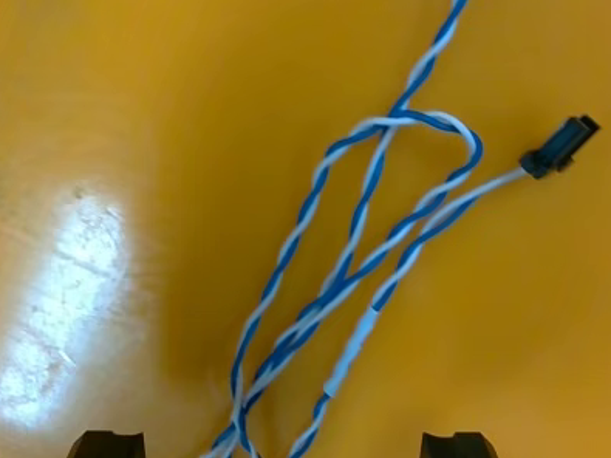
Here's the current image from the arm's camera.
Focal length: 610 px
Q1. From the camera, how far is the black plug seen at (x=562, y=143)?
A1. 9.5 cm.

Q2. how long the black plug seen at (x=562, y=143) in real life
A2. I'd guess 1.4 cm.

